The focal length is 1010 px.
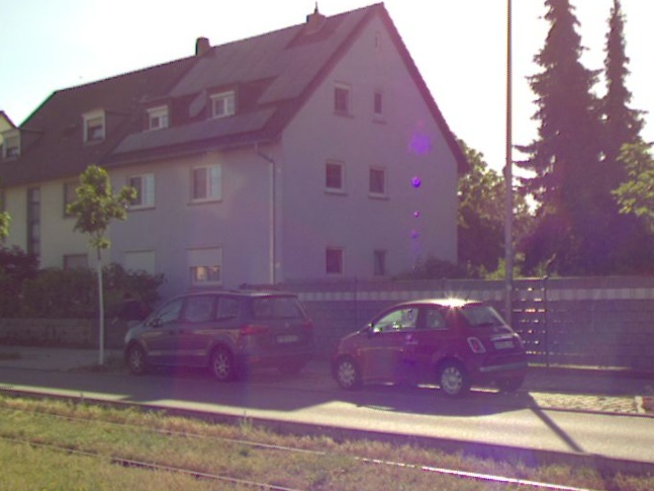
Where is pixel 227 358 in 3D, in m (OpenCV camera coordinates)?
(-1.83, 2.07, 19.02)

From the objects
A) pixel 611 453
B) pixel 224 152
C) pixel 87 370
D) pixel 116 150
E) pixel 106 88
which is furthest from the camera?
pixel 106 88

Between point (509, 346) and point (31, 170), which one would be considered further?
point (31, 170)

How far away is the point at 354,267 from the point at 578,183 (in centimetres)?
843

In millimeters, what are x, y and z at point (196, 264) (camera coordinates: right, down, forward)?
(-4603, 669, 36313)

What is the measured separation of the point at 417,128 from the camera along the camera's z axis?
3830 cm

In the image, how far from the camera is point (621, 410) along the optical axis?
46.0 ft

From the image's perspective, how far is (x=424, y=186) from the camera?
38.5 meters

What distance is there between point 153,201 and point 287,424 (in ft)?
86.3

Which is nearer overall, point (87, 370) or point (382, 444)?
point (382, 444)

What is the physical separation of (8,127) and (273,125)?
28.3m

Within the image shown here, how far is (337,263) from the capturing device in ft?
116

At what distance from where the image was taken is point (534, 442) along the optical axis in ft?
35.3

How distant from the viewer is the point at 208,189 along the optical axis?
36.2m

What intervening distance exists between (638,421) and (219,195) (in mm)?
24088

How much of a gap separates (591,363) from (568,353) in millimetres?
547

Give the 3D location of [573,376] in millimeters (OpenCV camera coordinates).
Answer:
(4607, 2363, 18472)

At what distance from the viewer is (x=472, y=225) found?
46.2 m

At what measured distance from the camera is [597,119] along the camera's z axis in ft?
106

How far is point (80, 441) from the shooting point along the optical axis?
37.0ft

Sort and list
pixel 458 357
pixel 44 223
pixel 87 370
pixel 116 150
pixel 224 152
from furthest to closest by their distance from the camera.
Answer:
1. pixel 44 223
2. pixel 116 150
3. pixel 224 152
4. pixel 87 370
5. pixel 458 357

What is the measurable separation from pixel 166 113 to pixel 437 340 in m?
25.5

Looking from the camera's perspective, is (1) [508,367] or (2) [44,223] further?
(2) [44,223]
